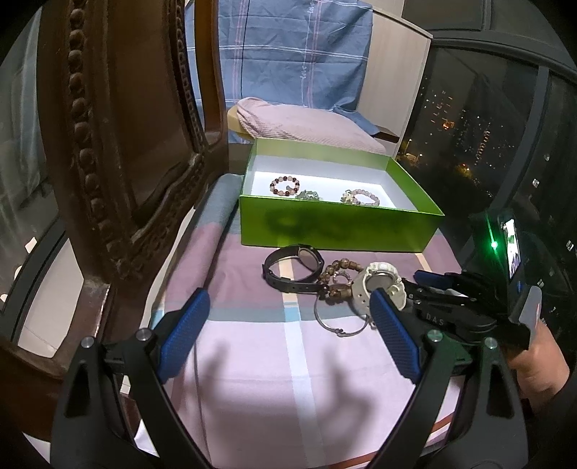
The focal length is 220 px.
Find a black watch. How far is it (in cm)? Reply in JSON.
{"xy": [305, 253], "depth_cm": 24.9}
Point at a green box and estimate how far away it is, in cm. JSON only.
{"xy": [273, 220], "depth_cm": 24.6}
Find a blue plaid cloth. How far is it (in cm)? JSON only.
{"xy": [301, 52], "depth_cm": 77.3}
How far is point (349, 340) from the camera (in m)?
0.190
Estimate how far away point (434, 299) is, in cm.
17.0
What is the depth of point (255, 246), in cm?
27.1
